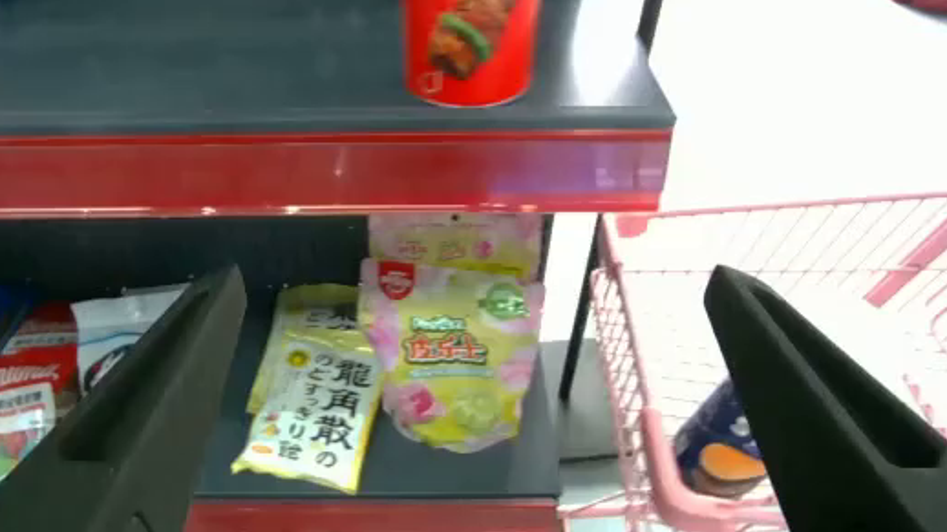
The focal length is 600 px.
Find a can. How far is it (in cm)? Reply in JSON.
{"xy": [470, 15], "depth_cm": 26.2}
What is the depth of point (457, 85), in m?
0.287
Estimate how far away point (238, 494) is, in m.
0.609
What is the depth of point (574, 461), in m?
1.160
